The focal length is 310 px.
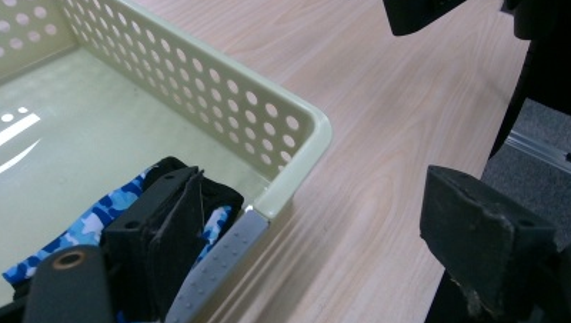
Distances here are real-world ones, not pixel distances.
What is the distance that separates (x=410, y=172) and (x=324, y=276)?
0.11 meters

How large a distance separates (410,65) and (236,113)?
0.23m

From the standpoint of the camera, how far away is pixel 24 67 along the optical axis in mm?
272

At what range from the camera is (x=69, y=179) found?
0.21 m

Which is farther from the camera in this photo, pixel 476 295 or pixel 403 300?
pixel 403 300

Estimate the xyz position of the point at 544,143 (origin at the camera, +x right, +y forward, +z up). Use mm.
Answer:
(989, 1165, 68)

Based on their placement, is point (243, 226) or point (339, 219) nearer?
point (243, 226)

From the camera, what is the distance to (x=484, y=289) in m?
0.07

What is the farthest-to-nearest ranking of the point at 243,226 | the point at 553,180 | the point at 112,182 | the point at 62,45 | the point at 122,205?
the point at 553,180 → the point at 62,45 → the point at 112,182 → the point at 122,205 → the point at 243,226

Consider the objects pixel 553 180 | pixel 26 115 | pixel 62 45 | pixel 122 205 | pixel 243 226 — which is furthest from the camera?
pixel 553 180

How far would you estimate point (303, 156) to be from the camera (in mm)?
145

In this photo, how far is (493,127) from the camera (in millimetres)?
287

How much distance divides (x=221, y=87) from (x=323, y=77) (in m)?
0.14

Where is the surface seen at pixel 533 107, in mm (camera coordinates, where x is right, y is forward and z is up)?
(1049, 1291, 227)

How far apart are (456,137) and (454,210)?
0.23 metres

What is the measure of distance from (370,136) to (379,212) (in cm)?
7.2

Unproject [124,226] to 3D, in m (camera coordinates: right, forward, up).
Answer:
(-0.034, 0.066, -0.014)

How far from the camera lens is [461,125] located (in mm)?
285

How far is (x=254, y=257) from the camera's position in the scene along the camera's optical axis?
0.20m

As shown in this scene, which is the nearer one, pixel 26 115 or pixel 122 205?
pixel 122 205

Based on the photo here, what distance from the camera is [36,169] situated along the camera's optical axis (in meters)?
0.22

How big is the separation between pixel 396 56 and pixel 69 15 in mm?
319

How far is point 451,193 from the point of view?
0.266 ft
